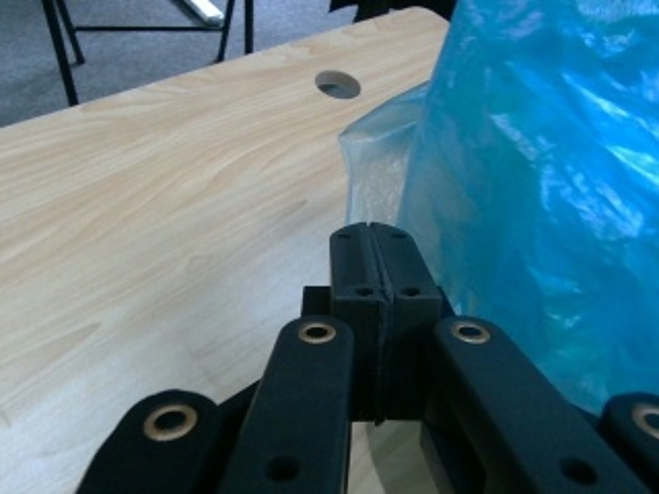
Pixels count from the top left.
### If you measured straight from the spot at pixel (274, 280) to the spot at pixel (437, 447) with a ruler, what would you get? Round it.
~25 cm

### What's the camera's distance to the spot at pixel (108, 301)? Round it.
~28 cm

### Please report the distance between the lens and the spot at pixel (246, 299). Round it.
~30 cm

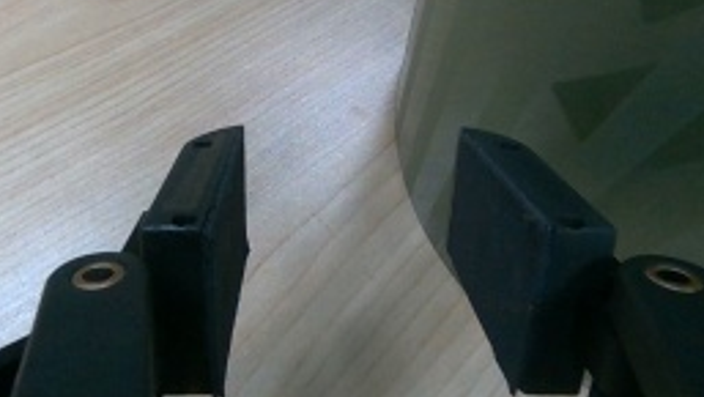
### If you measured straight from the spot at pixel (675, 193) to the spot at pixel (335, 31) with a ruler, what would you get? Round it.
~13 cm

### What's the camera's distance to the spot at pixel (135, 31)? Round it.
~19 cm

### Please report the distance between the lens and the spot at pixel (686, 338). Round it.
~7 cm

